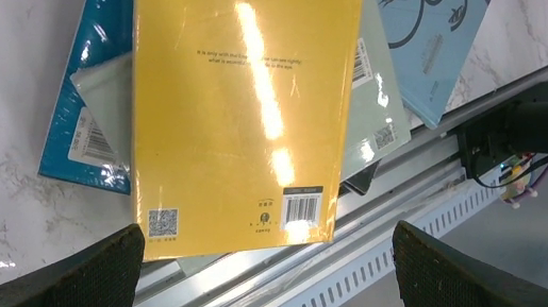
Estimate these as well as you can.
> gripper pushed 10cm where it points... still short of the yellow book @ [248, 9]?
Yes
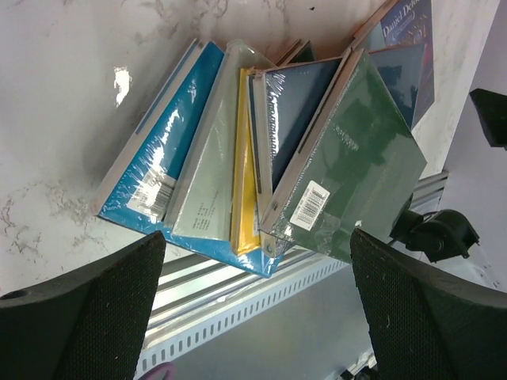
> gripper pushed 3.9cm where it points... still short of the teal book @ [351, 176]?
Yes
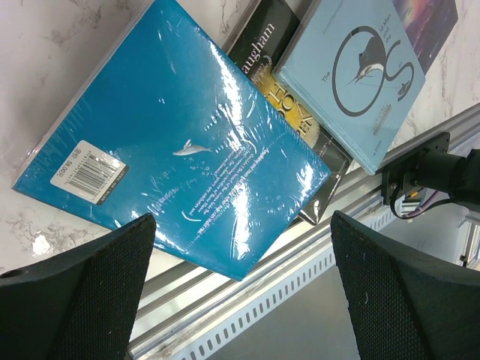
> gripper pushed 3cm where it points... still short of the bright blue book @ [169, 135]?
Yes
